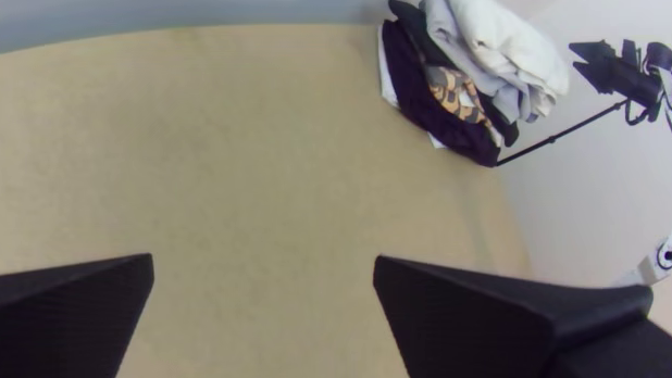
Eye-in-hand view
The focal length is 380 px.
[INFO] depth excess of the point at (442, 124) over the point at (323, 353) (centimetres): 24
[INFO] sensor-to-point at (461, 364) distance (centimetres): 7
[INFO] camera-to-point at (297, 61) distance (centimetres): 52
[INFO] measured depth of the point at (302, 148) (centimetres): 47
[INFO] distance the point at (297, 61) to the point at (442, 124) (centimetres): 28
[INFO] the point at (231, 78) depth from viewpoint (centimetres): 43
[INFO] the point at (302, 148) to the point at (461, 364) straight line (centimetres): 41
